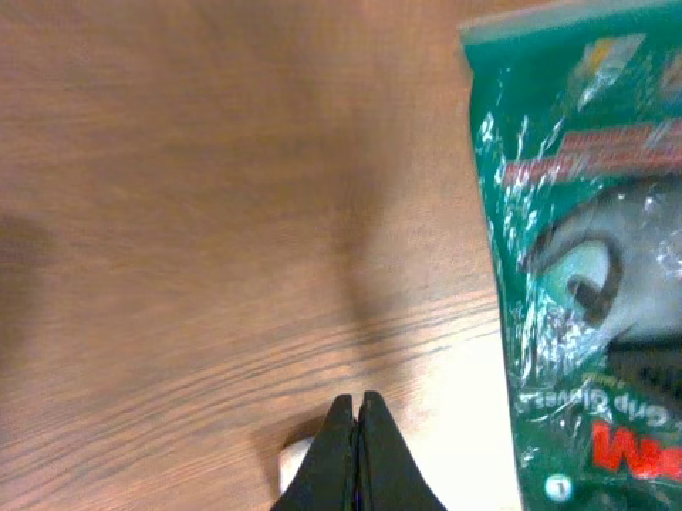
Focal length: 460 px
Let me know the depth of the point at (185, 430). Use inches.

10.6

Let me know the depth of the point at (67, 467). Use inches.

9.7

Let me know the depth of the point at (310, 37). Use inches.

11.3

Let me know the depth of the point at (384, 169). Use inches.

12.2

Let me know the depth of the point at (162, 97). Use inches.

10.1

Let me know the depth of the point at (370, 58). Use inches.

11.9

